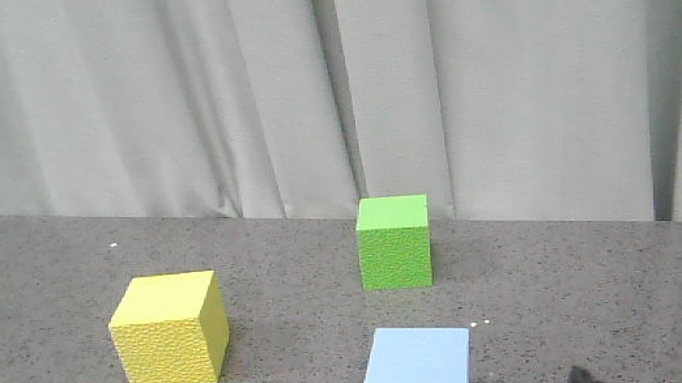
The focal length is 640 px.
Please compare the green cube at (x=393, y=238) and the yellow cube at (x=171, y=331) and say which is nearer to the camera. Answer in a sentence.
Between the green cube at (x=393, y=238) and the yellow cube at (x=171, y=331), the one closer to the camera is the yellow cube.
Does the green cube at (x=393, y=238) surpass 1 inch in width?
yes
Measure the green cube at (x=393, y=238) to the yellow cube at (x=171, y=331), straight line. Answer in a sentence.
The actual distance between the green cube at (x=393, y=238) and the yellow cube at (x=171, y=331) is close to 7 inches.
